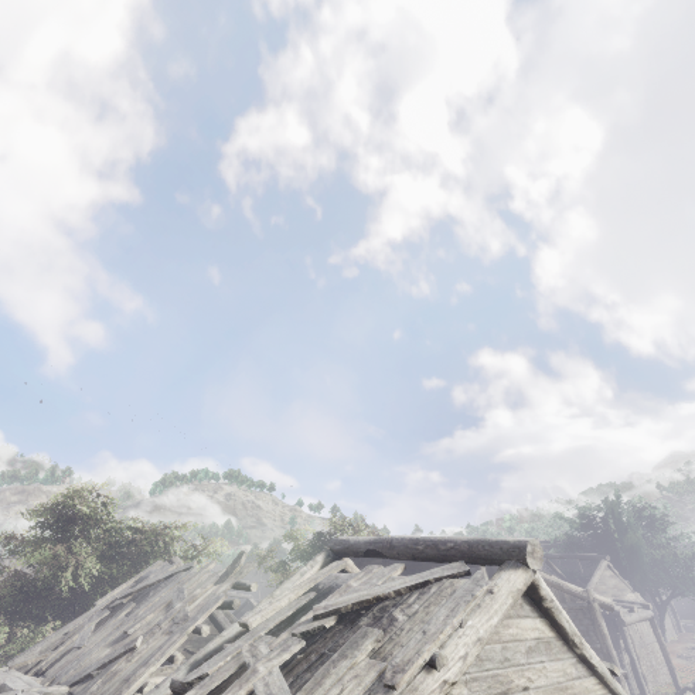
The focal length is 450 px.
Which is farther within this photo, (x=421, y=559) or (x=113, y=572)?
(x=113, y=572)

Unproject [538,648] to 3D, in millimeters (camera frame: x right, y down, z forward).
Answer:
(2859, 4647, 6553)

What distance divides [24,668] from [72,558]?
522 cm

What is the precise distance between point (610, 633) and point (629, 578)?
1166 cm

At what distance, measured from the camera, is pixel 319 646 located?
19.9 ft

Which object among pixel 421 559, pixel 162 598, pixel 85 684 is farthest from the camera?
pixel 162 598

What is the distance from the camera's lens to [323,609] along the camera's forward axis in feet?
22.1

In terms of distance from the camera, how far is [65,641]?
1230 cm

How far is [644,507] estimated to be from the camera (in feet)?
136

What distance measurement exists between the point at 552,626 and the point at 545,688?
0.90m

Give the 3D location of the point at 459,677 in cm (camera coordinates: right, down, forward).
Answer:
(131, 399, 510)

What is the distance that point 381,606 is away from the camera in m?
6.61

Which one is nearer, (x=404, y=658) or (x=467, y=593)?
(x=404, y=658)

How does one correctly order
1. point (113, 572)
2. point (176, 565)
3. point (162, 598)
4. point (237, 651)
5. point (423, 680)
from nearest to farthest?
point (423, 680) < point (237, 651) < point (162, 598) < point (176, 565) < point (113, 572)

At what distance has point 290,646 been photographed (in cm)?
611

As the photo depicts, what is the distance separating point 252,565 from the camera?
11.5m

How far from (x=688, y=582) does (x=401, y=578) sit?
43859mm

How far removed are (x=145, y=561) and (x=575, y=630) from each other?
19447mm

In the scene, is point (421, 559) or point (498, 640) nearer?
point (498, 640)

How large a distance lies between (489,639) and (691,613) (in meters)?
68.6

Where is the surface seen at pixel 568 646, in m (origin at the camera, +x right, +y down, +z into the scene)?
(3.58, 4.99, 7.13)

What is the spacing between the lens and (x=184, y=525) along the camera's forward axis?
20477 millimetres

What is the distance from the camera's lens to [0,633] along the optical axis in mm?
15422
